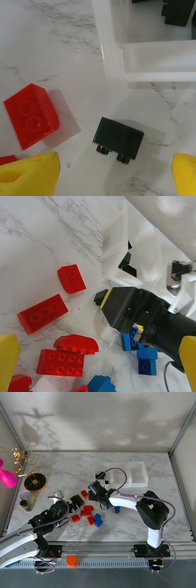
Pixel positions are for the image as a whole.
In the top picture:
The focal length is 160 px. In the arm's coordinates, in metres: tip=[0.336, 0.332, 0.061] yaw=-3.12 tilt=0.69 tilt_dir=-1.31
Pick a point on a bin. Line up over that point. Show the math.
Bin: at (177, 55)
Going straight down, the gripper lands at: (120, 158)
Error right in the image ≈ 0.039 m
Error up in the image ≈ 0.064 m
Image right, in the arm's axes = (cos(yaw), sin(yaw)) = (cos(-3.12), sin(-3.12)) = (-1.000, -0.022)
Image up, in the arm's axes = (-sin(yaw), cos(yaw)) = (0.022, -1.000)
Move = error right · image right + error up · image up = 0.039 · (-1.000, -0.022) + 0.064 · (0.022, -1.000) = (-0.038, -0.065) m
Goal = tip + move = (0.336, 0.332) + (-0.038, -0.065) = (0.298, 0.267) m
Distance to move = √((-0.038)² + (-0.065)²) = 0.075 m
Already lined up (within 0.02 m)? 0.075 ≥ 0.02, so no
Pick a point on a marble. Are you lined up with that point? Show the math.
Marble: at (45, 49)
Going straight down, the gripper lands at: (120, 158)
Error right in the image ≈ -0.084 m
Error up in the image ≈ 0.106 m
Image right, in the arm's axes = (cos(yaw), sin(yaw)) = (cos(-3.12), sin(-3.12)) = (-1.000, -0.022)
Image up, in the arm's axes = (-sin(yaw), cos(yaw)) = (0.022, -1.000)
Move = error right · image right + error up · image up = -0.084 · (-1.000, -0.022) + 0.106 · (0.022, -1.000) = (0.086, -0.104) m
Goal = tip + move = (0.336, 0.332) + (0.086, -0.104) = (0.422, 0.228) m
Distance to move = √(0.086² + (-0.104)²) = 0.135 m
Lined up (within 0.02 m)? 0.135 ≥ 0.02, so no
